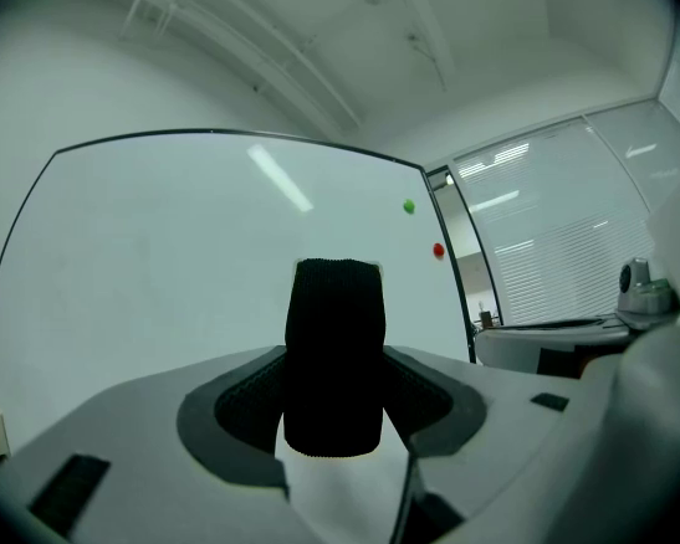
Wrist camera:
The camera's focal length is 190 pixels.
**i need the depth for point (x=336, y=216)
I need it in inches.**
~12.8 in.

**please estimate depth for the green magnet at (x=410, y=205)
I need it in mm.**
~389 mm.

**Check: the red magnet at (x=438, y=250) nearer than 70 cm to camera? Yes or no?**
Yes.

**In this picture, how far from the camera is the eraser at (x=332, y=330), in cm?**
~9.4 cm.

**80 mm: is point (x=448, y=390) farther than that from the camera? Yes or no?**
No.

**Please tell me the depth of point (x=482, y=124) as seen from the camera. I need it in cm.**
~109.0 cm.

